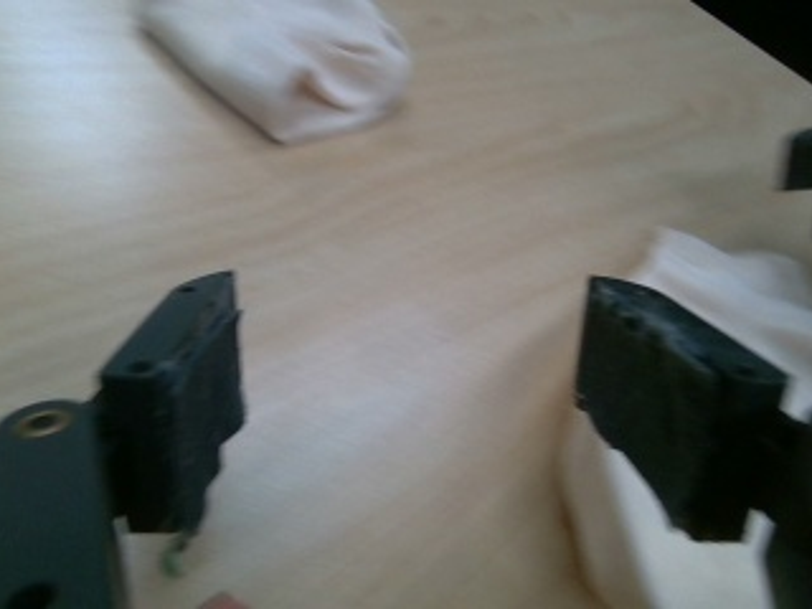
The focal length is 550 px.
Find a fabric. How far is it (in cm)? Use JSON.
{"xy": [305, 62], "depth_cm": 18.9}
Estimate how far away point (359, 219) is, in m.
0.18
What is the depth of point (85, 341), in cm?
12.9
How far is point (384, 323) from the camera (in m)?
0.16
